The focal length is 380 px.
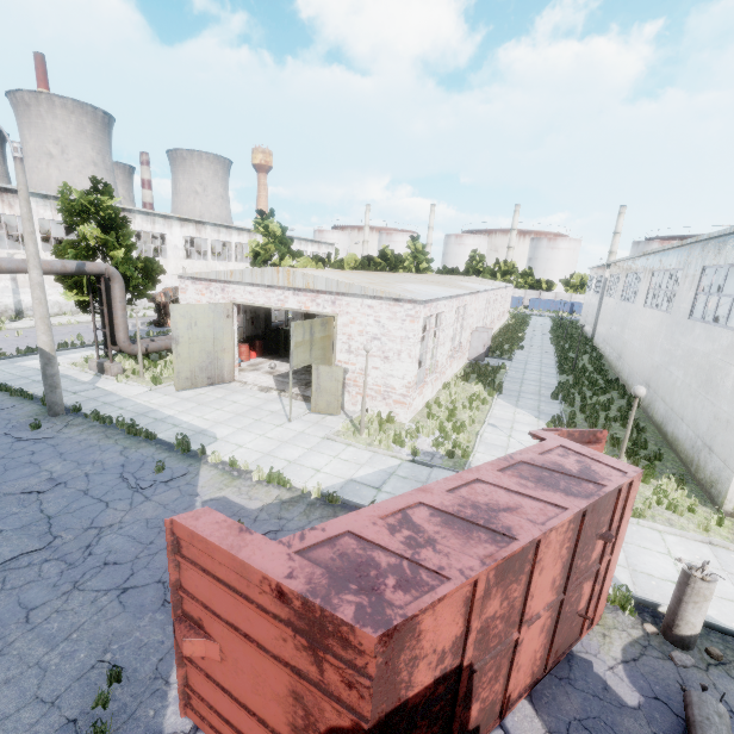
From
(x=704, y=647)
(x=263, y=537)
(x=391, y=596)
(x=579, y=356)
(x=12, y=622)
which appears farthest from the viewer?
(x=579, y=356)

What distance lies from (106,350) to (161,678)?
680 inches

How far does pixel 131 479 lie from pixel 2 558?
309cm

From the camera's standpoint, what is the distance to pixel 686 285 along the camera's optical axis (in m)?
16.5

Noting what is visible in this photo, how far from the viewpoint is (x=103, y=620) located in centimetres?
639

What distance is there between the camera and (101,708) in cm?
509

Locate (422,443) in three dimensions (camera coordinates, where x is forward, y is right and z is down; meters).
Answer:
(13.37, 1.94, 2.70)

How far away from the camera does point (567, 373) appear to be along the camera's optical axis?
2512 cm

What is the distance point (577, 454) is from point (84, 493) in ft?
37.4

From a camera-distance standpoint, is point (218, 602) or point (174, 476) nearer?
point (218, 602)

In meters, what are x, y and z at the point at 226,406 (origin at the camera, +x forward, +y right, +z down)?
(15.92, -5.87, 1.67)

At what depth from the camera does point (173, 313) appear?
53.2 feet

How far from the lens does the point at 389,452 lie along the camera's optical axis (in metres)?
12.7

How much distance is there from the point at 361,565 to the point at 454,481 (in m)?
2.11

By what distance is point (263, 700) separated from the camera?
4.11 m

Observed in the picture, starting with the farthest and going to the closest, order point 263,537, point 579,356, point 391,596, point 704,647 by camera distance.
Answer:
point 579,356 → point 704,647 → point 263,537 → point 391,596

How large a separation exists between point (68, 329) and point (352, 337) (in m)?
25.2

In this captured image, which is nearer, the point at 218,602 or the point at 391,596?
the point at 391,596

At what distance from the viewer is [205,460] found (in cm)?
1163

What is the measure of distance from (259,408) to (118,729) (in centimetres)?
1157

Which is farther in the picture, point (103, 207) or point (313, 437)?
point (103, 207)

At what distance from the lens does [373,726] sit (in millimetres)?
3399

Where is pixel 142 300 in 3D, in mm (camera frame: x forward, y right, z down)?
(39990, -23604, -6936)
